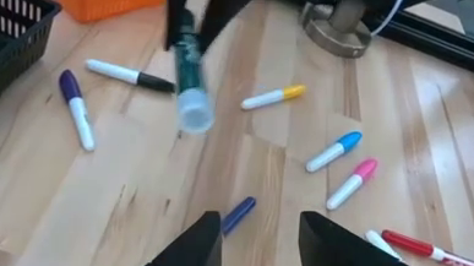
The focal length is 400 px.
Does reaching the pink marker seen at (365, 169) mean moving the hand left or right? Reply in plain English.
=> From what I can see, right.
How far must I push the gripper forward so the fingertips line up with the yellow-capped marker seen at (278, 96) (inches)? Reply in plain English.
=> About 12.9 inches along the axis.
how far in front of the tool tip is the pink marker seen at (365, 169), along the approach
Answer in inches. Reply in plain English.
=> Roughly 10.2 inches ahead of the tips.
Which direction and how far sideways to align the fingertips with the yellow-capped marker seen at (278, 96) (inches)? Reply in plain English.
=> Something like 1.7 inches to the right.
